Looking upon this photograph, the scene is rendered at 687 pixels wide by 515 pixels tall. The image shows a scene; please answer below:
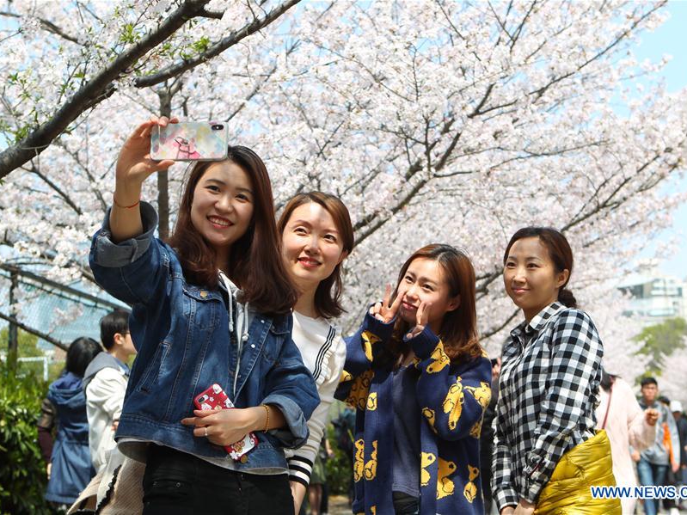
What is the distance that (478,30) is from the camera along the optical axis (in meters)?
8.38

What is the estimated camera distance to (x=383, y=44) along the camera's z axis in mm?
8182

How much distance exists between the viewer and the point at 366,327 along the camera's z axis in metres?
3.33

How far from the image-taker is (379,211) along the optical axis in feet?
27.7

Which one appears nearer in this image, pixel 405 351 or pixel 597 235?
pixel 405 351

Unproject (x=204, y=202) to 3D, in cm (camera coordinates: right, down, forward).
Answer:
(-39, -15, 232)

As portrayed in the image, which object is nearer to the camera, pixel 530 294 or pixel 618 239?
pixel 530 294

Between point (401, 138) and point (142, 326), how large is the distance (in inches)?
266

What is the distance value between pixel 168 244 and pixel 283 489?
28.5 inches

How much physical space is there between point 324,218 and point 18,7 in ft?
20.3

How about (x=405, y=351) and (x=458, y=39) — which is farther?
(x=458, y=39)

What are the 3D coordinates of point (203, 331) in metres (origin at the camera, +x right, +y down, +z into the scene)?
(-0.35, 0.18, 2.09)

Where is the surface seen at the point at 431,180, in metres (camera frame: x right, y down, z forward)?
(0.90, -0.79, 8.61)

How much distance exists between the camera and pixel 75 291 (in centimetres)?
977

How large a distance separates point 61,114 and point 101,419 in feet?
8.84

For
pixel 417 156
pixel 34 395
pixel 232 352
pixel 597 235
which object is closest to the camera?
pixel 232 352

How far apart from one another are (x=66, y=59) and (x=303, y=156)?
4971 millimetres

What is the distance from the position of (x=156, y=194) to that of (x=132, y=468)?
25.6 ft

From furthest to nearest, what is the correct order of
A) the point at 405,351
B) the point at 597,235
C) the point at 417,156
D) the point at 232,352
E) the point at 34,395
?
the point at 597,235, the point at 417,156, the point at 34,395, the point at 405,351, the point at 232,352

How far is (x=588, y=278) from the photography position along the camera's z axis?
12.6 meters

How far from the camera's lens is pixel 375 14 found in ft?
29.8

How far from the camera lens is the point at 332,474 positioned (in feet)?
45.0

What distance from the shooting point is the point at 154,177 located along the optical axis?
9.69 metres
